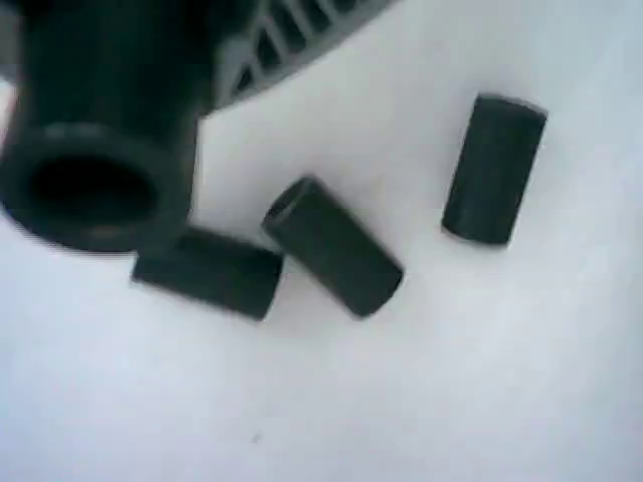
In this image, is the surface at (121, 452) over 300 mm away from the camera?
no
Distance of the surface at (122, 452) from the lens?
Looking through the camera, the surface at (122, 452) is about 222 mm away.
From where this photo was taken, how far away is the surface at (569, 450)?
Seen from the camera, the surface at (569, 450) lies at a depth of 226 mm.
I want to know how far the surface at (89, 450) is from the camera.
The camera is separated from the surface at (89, 450) by 221 mm.
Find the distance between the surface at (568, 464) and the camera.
The surface at (568, 464) has a depth from the camera of 224 mm.
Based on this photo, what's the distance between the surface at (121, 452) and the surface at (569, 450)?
The direct distance between the surface at (121, 452) and the surface at (569, 450) works out to 220 mm.
